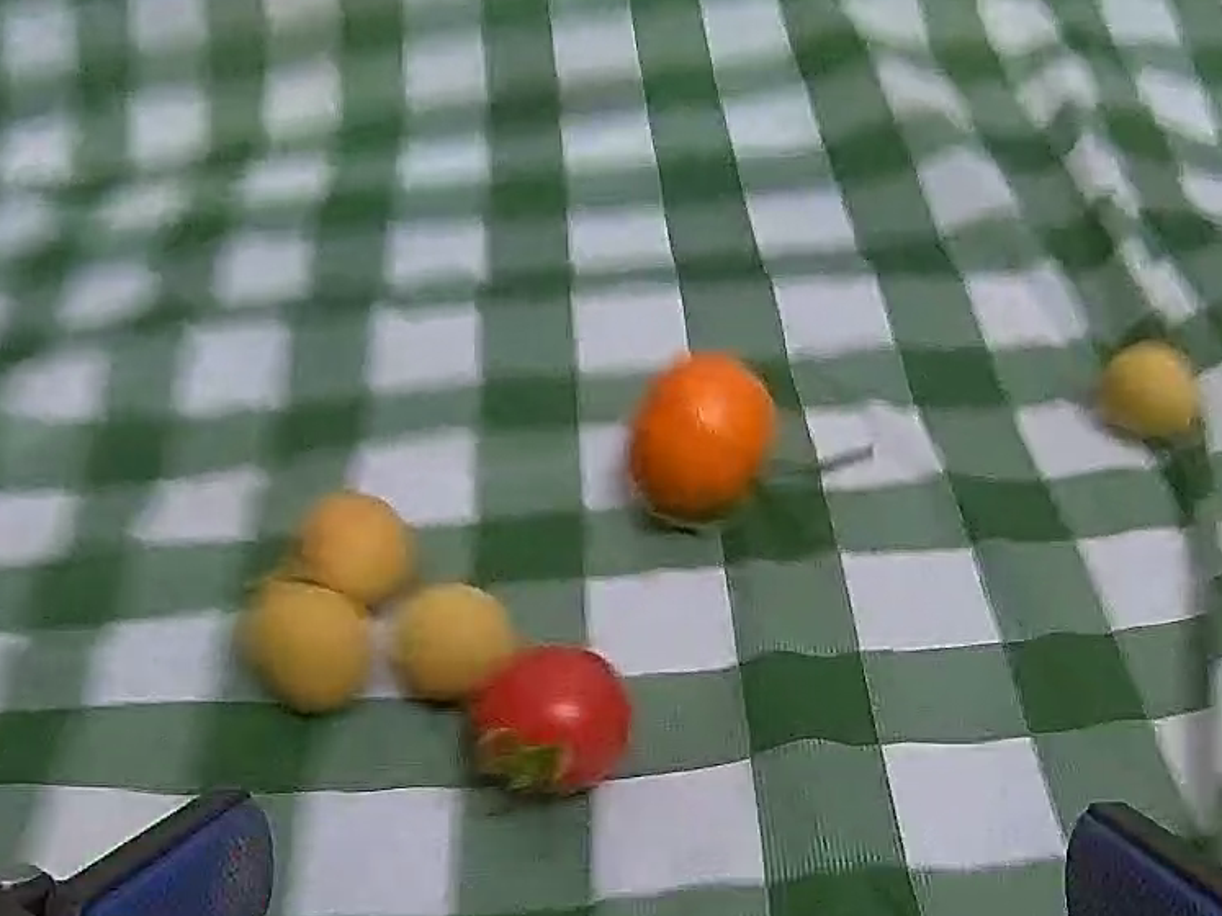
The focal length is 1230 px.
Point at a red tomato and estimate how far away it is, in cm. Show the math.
Position in the image: (552, 718)
Opposite edges: (468, 720), (630, 720)
Size in pixels = 630 - 468 = 162 px
Real size ~ 3.1 cm
Distance from the camera = focal length * real size / size in pixels = 1230 * 3.1 / 162 = 23.5 cm
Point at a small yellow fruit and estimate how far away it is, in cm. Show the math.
Position in the image: (452, 637)
Opposite edges: (404, 685), (492, 597)
Size in pixels = sqrt((492 - 404)**2 + (685 - 597)**2) = 124 px
Real size ~ 2.7 cm
Distance from the camera = focal length * real size / size in pixels = 1230 * 2.7 / 124 = 26.8 cm
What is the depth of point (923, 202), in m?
0.40
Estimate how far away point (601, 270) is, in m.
0.38
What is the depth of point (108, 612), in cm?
28.3
